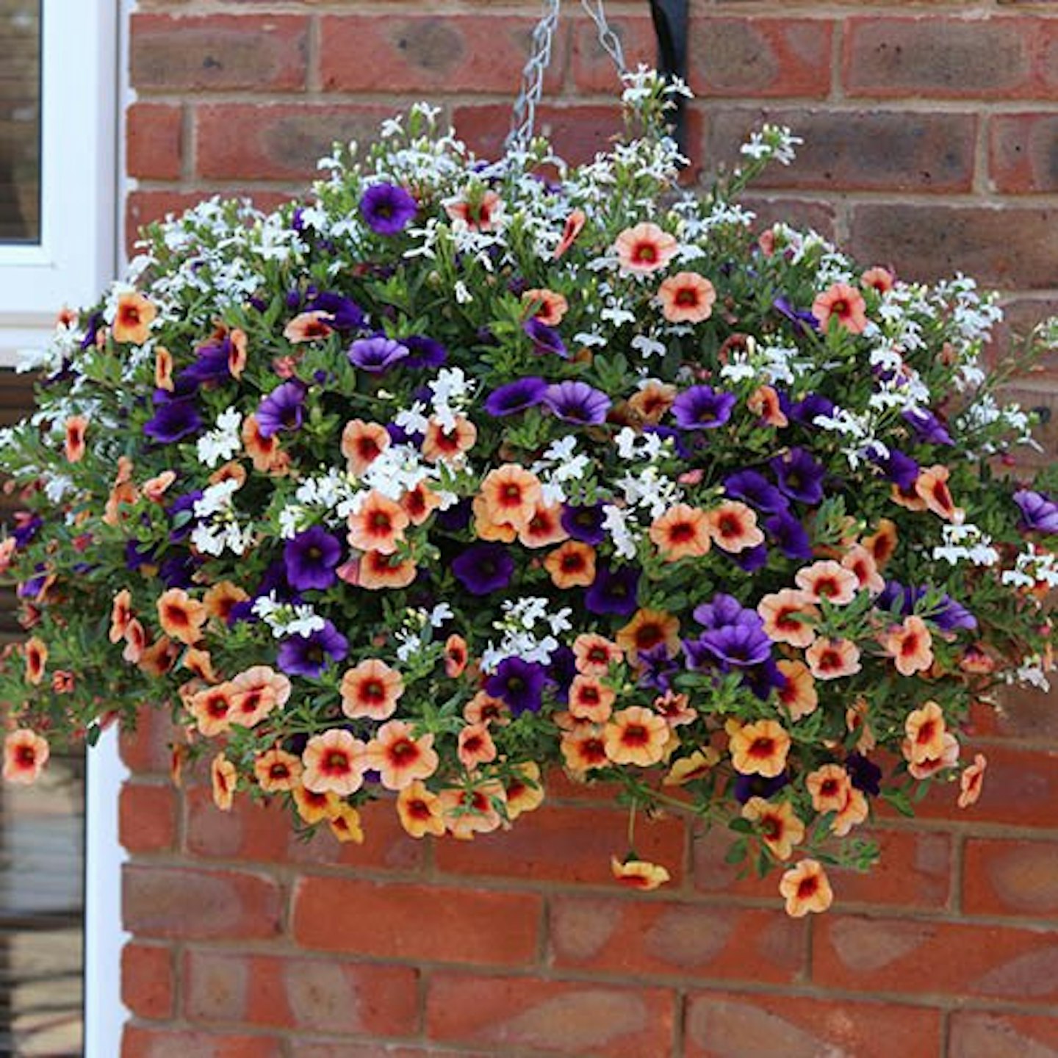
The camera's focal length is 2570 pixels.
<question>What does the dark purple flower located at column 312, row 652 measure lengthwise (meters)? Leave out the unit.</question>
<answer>0.04</answer>
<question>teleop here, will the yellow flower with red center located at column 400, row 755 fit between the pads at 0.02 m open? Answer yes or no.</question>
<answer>No.</answer>
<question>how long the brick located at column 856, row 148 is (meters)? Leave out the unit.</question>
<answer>0.18</answer>
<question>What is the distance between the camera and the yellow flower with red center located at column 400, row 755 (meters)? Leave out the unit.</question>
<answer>1.41</answer>
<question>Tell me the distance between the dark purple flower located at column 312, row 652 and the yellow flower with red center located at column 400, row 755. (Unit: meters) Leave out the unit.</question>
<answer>0.08</answer>
